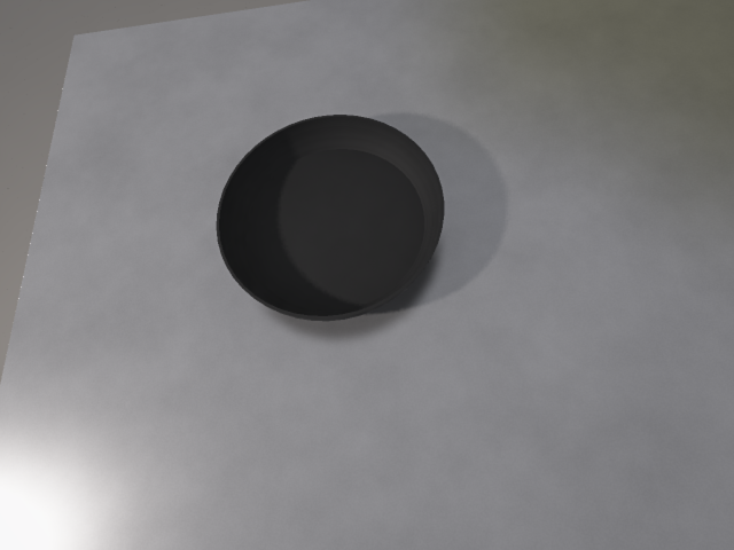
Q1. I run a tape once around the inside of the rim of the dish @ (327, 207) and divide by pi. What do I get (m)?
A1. 0.127

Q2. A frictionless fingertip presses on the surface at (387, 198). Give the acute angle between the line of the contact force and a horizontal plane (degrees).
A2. 90

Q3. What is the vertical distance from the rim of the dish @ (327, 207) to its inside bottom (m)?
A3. 0.020

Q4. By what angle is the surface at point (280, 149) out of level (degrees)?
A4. 66

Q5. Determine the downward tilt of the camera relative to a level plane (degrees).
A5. 68

